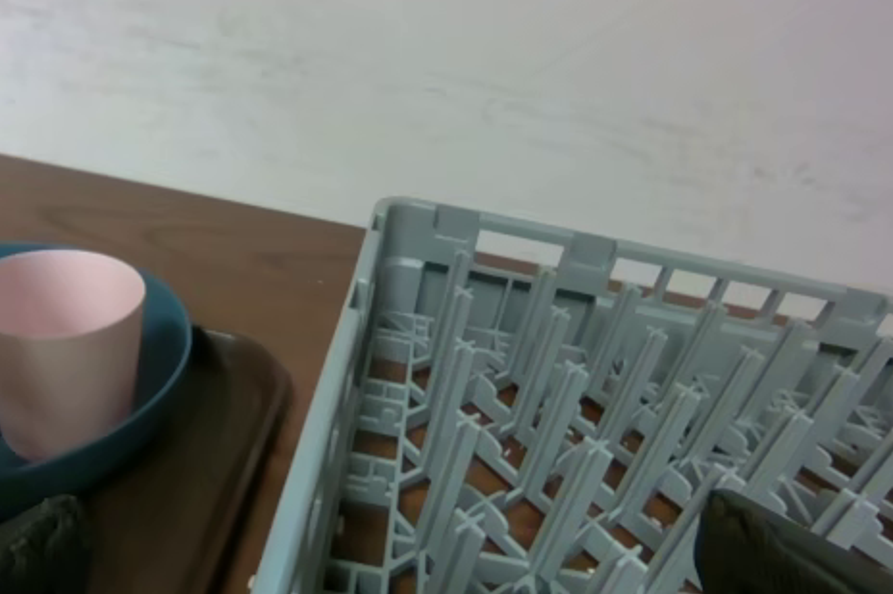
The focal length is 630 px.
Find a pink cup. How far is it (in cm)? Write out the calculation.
Location: (49, 302)
Opposite edges: (34, 253), (101, 437)
Span in pixels = √((101 − 34)² + (437 − 253)²) = 196 px
Physical span ≈ 9.3 cm
Depth = focal length × physical span / span in pixels = 630 × 9.3 / 196 = 29.9 cm
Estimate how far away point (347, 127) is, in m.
0.56
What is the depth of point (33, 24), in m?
0.55
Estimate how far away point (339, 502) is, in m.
0.29
